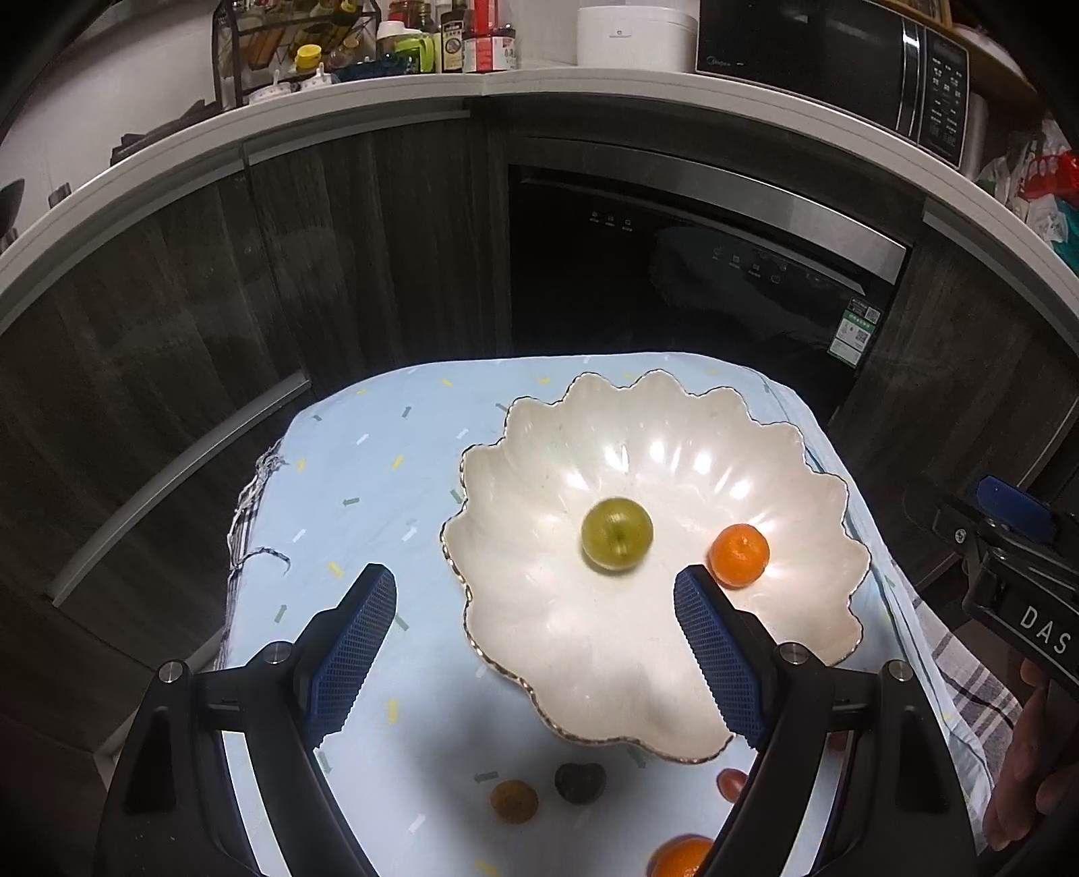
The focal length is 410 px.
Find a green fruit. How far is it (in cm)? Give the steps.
Pixel: (617, 535)
Endpoints: (580, 535), (653, 535)
Apparent size = 653 - 580 = 73 px
Actual size: about 4.7 cm
Depth = focal length * actual size / apparent size = 410 * 4.7 / 73 = 26.4 cm
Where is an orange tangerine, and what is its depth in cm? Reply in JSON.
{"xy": [740, 555], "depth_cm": 24.8}
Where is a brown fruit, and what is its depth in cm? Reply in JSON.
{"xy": [514, 801], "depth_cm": 16.5}
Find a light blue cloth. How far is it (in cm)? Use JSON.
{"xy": [363, 486], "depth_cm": 33.0}
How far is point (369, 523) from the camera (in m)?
0.307
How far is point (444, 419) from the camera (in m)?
0.388
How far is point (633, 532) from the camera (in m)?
0.255
